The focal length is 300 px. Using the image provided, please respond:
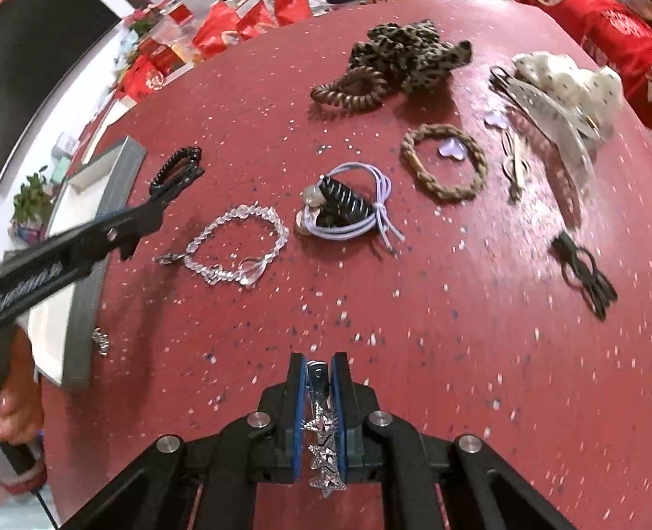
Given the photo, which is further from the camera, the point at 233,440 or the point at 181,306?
the point at 181,306

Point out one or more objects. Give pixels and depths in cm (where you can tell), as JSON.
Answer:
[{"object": "black clip", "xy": [348, 206], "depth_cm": 15.3}, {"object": "clear bead bracelet", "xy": [238, 245]}, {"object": "silver star hair clip", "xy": [322, 441]}, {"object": "leopard scrunchie", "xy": [407, 56], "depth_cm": 17.0}]

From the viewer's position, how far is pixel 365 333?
0.483 ft

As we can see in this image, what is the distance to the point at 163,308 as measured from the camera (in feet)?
0.654

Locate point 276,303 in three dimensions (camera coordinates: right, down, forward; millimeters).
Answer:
(-29, 22, 169)

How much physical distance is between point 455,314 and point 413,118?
0.137m

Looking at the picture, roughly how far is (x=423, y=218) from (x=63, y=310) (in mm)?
414

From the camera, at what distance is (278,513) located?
12.4cm

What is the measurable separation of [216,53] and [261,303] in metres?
0.621

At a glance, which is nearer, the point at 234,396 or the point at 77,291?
the point at 234,396

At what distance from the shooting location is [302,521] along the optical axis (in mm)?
119

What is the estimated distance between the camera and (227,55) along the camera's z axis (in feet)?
1.058

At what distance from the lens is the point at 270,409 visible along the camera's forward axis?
0.080 meters

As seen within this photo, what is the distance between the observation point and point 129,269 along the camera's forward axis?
0.761 feet

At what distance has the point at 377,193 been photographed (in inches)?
6.23

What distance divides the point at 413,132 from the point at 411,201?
5.0 centimetres

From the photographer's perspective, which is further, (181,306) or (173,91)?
(173,91)

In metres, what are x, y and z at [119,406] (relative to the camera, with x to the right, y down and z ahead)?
(-0.180, 0.120, 0.187)
